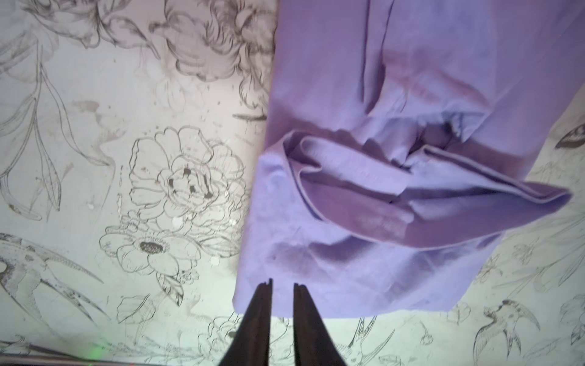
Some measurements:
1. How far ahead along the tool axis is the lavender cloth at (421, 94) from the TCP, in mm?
The lavender cloth at (421, 94): 98 mm.
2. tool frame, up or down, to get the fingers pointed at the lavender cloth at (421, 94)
Move up.
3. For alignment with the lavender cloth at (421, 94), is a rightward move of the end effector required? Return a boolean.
true
